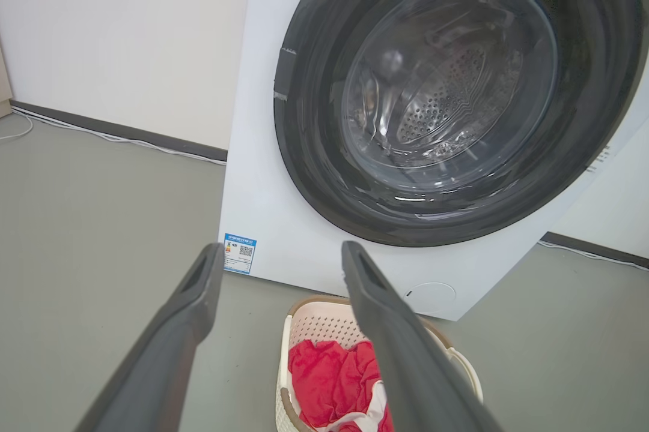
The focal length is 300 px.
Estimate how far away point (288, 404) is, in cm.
38.9
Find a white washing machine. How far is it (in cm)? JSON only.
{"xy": [436, 113], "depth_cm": 48.4}
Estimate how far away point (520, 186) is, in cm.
48.6
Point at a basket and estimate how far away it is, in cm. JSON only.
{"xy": [319, 321], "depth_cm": 57.3}
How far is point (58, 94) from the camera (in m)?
1.111
